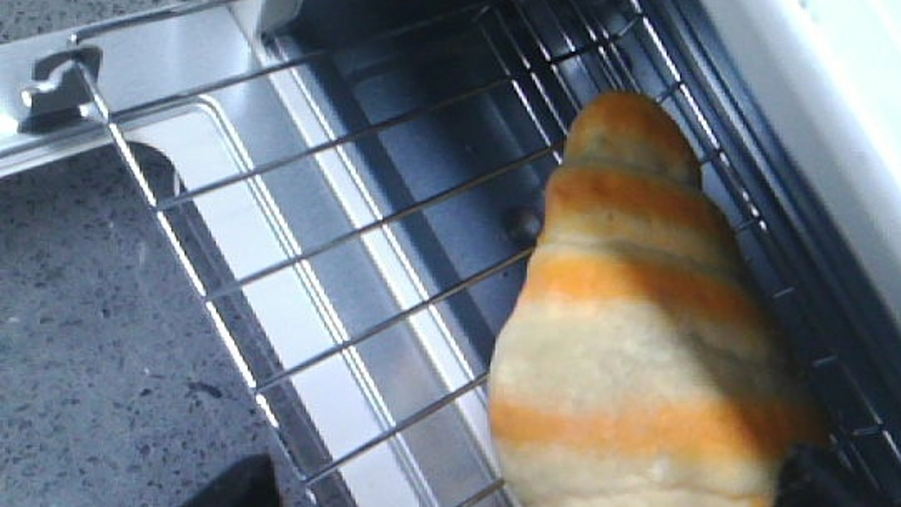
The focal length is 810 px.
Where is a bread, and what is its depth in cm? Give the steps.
Location: (649, 406)
Endpoints: (496, 444), (783, 361)
Apparent size = √((783 - 496)² + (444 - 361)²) = 299 px
Real size ≈ 6.7 cm
Distance from the camera = focal length · real size / apparent size = 810 · 6.7 / 299 = 18.2 cm
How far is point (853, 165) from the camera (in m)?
0.105
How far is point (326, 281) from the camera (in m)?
0.229
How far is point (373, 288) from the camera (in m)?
0.234
